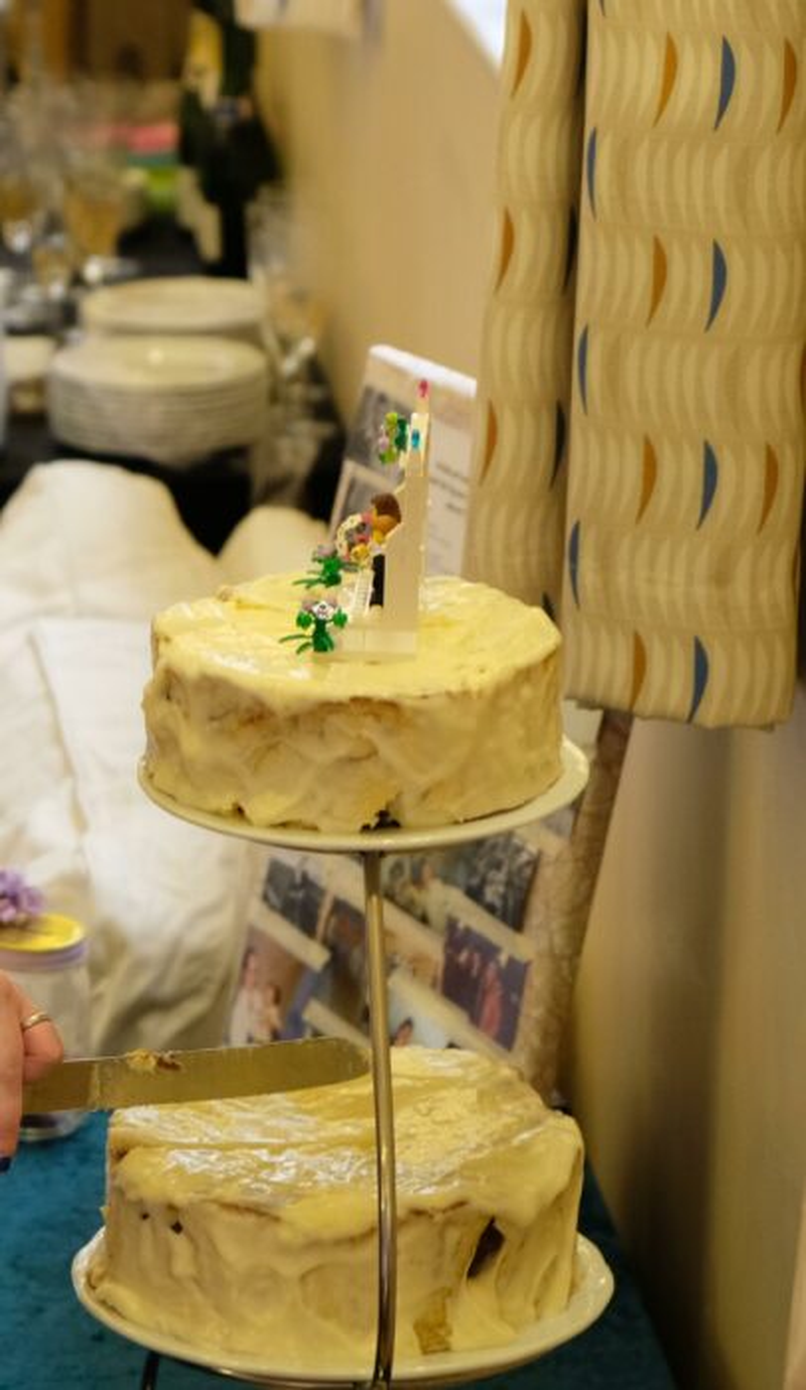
In camera coordinates, the cake topper near [376, 556] has a depth of 1.8 m.
Straight-line distance, the top tier cake near [354, 711] to the bottom tier cake near [312, 1216]: 0.3 m.
The white round cake plate near [360, 1375] sits 1.8 m from the camera.
Going straight from the white round cake plate near [360, 1375] to the cake topper near [376, 556] covers 0.4 m.
The camera depth at the bottom tier cake near [312, 1216] is 1.8 m.
From where the picture was taken, the cake knife is about 1.8 m away.
Looking at the spot at [777, 862] and the metal cake stand, the camera sits closer to the metal cake stand.
Out of the spot at [544, 201] and the top tier cake near [354, 711], closest to the camera is the top tier cake near [354, 711].
